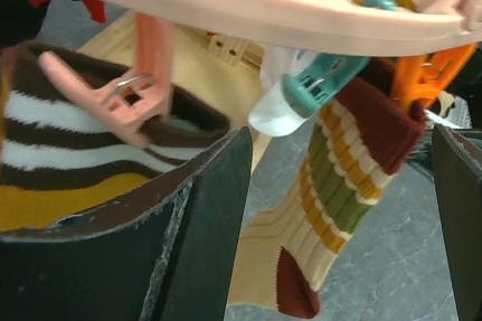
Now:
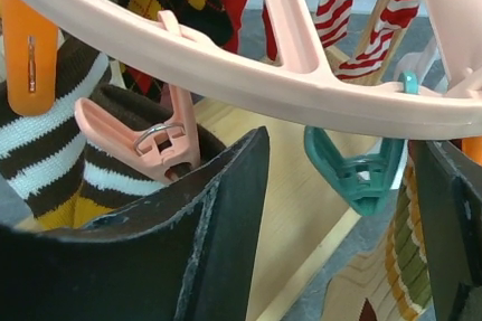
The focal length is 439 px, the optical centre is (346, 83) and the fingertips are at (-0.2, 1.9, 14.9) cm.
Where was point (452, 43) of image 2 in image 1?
out of view
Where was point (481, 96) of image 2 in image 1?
[456, 12]
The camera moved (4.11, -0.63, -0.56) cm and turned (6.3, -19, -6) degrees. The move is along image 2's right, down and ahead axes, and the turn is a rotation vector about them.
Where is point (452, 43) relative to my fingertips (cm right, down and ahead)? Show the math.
In image 1: out of view, so can't triangulate
Estimated depth ~ 14.4 cm
Right of the camera = (x - centre x) * depth / focal length = (452 - 346) * 14.4 / 439 = 3.5 cm
Down from the camera = (y - centre y) * depth / focal length = (43 - 83) * 14.4 / 439 = -1.3 cm
From the fingertips = (right, down, depth) - fingertips = (3.5, -1.3, 14.4) - (-0.2, 1.9, 14.9) = (3.7, -3.2, -0.5) cm
Between the fingers? no
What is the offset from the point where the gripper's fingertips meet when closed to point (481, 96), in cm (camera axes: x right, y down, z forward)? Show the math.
In image 1: (456, 12)
Lens distortion: small
Corrected for the turn = (456, 12) rotated by (-6.3, 19, 6) degrees = (635, 76)
Disparity in x = 635 - 481 = 154 px
Pixels from centre = 635 - 346 = 289 px
Depth = (focal length * move right - pixels from centre * move ahead) / disparity = (439 * 4.11 - 289 * (-0.56)) / 154 = (1804.29 - (-161.84)) / 154 = 1966.13 / 154 = 12.8 cm
Right of the camera = (x - centre x) * depth / focal length = (481 - 346) * 12.8 / 439 = 3.9 cm
Down from the camera = (y - centre y) * depth / focal length = (96 - 83) * 12.8 / 439 = 0.4 cm
From the fingertips = (right, down, depth) - fingertips = (3.9, 0.4, 12.8) - (-0.2, 1.9, 14.9) = (4.1, -1.5, -2.1) cm
Between the fingers? no
